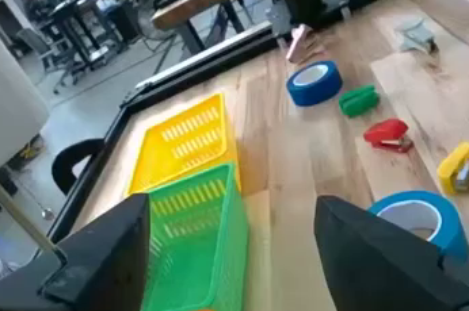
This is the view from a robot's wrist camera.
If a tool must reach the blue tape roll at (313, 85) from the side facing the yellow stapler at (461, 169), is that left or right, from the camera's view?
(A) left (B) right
(B)

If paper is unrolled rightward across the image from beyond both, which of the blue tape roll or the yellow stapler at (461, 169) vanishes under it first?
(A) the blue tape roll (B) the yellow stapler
(A)

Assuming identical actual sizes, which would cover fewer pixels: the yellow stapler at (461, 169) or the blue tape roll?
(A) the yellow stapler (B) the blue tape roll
(B)

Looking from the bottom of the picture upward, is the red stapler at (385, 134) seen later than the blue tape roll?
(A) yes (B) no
(B)

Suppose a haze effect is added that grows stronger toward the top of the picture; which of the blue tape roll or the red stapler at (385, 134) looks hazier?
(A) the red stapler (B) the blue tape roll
(B)

